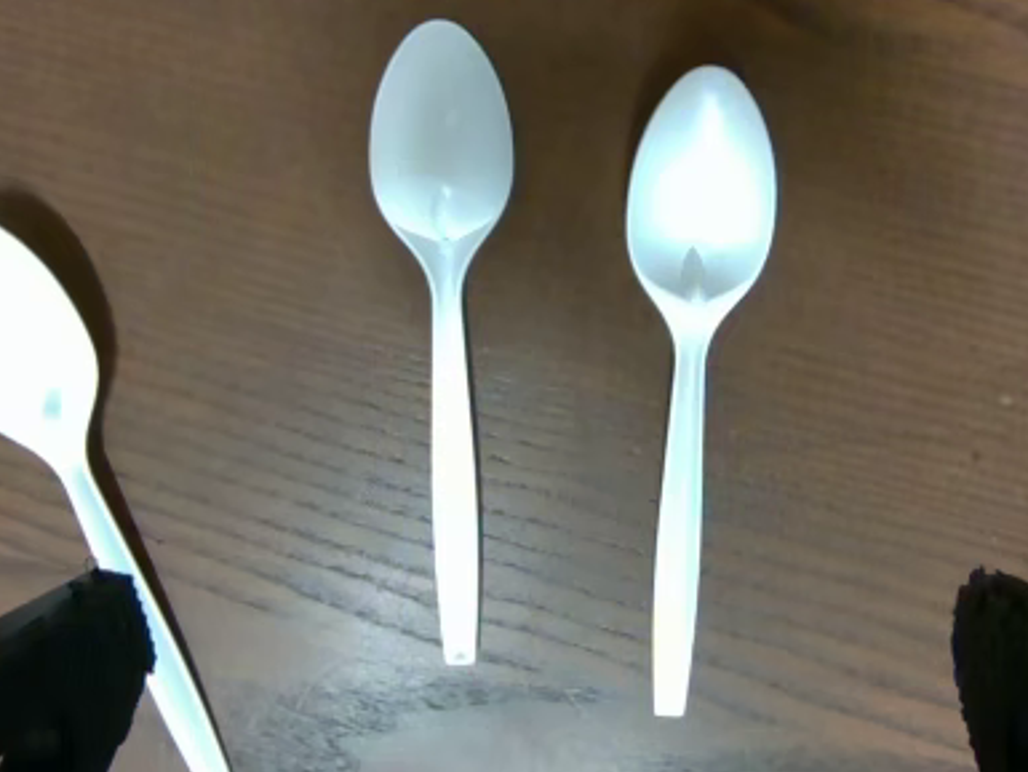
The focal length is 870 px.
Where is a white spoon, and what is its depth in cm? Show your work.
Pixel: (439, 113)
Edge pixels: (440, 22), (440, 639)
Span in pixels = 639 − 22 = 617 px
Physical span ≈ 16.4 cm
Distance = focal length × physical span / span in pixels = 870 × 16.4 / 617 = 23.1 cm
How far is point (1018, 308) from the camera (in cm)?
23.1
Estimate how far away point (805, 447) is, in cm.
23.2
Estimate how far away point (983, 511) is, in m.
0.232
